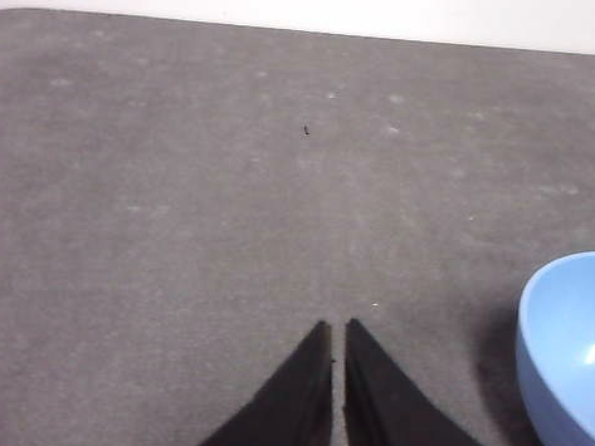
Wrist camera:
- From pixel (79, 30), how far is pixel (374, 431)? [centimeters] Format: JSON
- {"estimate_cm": 63.7}
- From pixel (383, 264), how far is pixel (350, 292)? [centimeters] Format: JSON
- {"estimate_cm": 3.3}
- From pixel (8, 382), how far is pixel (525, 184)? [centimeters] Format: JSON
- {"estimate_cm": 35.8}
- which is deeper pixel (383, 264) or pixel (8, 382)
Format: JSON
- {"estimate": "pixel (383, 264)"}
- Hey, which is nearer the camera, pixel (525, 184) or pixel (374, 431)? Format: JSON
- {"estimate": "pixel (374, 431)"}
